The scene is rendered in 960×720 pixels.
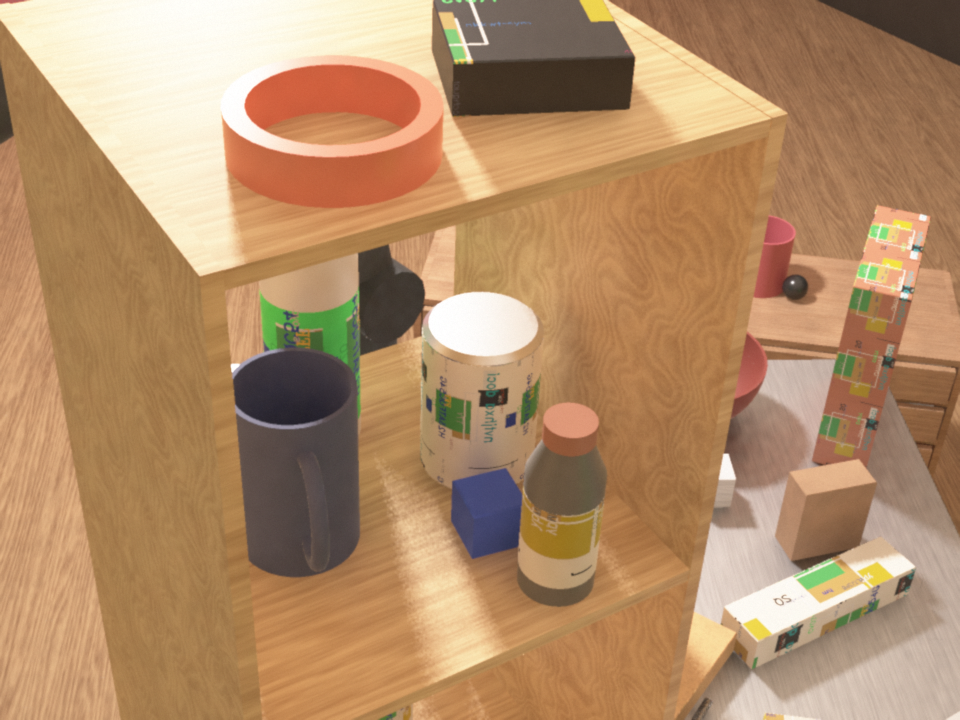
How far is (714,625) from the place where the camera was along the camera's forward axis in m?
1.192

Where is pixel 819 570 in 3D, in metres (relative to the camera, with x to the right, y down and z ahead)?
(0.298, 0.185, 1.232)

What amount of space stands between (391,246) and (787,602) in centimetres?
207.7

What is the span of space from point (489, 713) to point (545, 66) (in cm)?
64.1

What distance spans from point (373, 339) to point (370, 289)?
54 mm

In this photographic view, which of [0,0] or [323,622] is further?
[0,0]

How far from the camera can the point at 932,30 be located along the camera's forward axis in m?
4.085

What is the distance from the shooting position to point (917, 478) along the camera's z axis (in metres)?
1.389

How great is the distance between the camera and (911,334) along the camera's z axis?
88.87 inches

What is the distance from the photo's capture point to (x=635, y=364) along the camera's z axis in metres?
0.829

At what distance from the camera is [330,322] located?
0.850 metres

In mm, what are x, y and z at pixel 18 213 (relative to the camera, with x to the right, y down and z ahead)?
(-1060, -337, 3224)

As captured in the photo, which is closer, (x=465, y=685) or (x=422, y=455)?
(x=422, y=455)

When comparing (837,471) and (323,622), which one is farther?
(837,471)

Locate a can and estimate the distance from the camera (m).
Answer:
(479, 386), 0.831 m

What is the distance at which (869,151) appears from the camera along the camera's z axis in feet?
11.870

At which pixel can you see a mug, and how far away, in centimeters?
(298, 460), 76.7 centimeters

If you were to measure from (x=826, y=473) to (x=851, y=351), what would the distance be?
4.97 inches

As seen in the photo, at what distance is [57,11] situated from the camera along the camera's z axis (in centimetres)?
72.7
